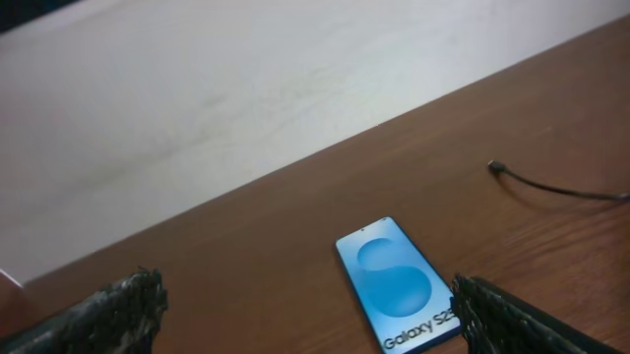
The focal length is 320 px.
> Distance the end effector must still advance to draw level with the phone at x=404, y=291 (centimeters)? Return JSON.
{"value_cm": 14.1}
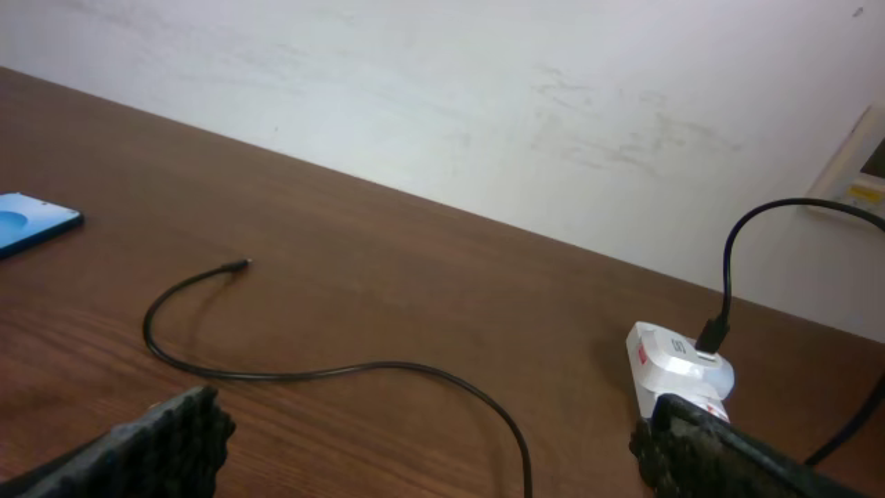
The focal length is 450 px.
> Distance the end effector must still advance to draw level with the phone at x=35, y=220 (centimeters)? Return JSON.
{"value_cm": 27.8}
